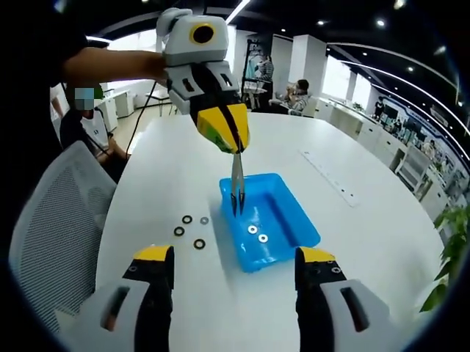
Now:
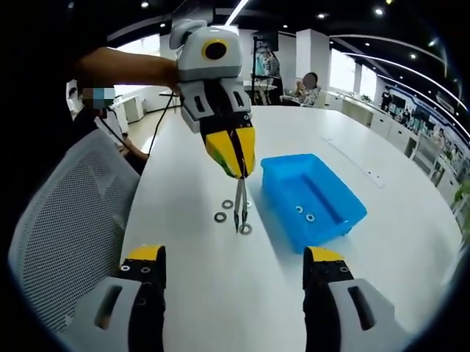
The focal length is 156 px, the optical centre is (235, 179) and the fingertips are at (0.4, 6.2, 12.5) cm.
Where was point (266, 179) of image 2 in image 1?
[224, 199]
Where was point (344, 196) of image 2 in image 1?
[300, 219]
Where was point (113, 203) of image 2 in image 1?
[92, 212]
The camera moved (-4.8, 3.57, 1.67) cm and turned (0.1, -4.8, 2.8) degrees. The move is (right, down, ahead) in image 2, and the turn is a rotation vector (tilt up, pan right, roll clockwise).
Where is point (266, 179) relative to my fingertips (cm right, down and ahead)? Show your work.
Same point in image 1: (224, 199)
Lens distortion: small
Corrected for the turn = (224, 199) rotated by (-0.1, 4.8, -2.8) degrees = (238, 199)
Shift in x = 238 - 266 = -28 px
Pixels from centre = 238 - 235 = 3 px
Depth = (focal length · move right - pixels from centre · move ahead) / shift = (156 · (-4.8) - 3 · 1.67) / (-28) = (-748.8 - 5.01) / (-28) = -753.81 / (-28) = 26.9 cm
Right of the camera = (x - centre x) · depth / focal length = (266 - 235) · 26.9 / 156 = 5.3 cm
Down from the camera = (y - centre y) · depth / focal length = (179 - 179) · 26.9 / 156 = 0.0 cm
Offset = (right, down, depth) - fingertips = (5.3, 0.0, 26.9) - (0.4, 6.2, 12.5) = (4.9, -6.2, 14.4) cm
Between the fingers? no
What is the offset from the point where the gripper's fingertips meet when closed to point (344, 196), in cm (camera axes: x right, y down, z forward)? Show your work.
Same point in image 1: (300, 219)
Lens distortion: too large to triangulate
Depth by eye ≈ 21.1 cm
Right of the camera ≈ 18.0 cm
Down from the camera ≈ 2.8 cm
Offset = (right, down, depth) - fingertips = (18.0, 2.8, 21.1) - (0.4, 6.2, 12.5) = (17.6, -3.4, 8.6) cm
Between the fingers? no
